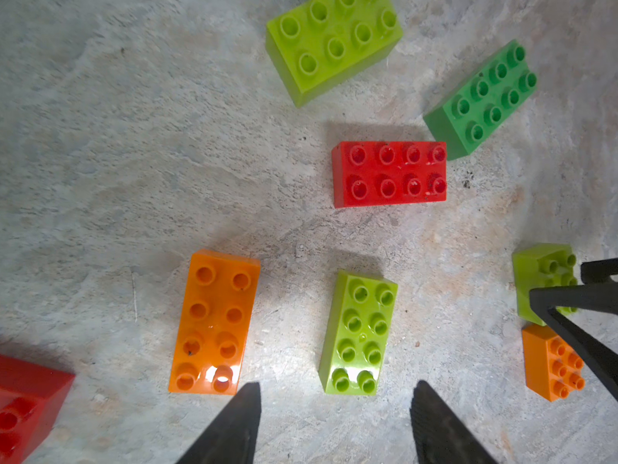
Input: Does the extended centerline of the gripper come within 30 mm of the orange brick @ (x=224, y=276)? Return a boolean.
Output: false
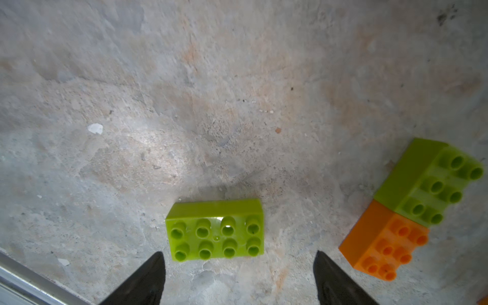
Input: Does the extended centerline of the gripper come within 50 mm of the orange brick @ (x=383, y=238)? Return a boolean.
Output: false
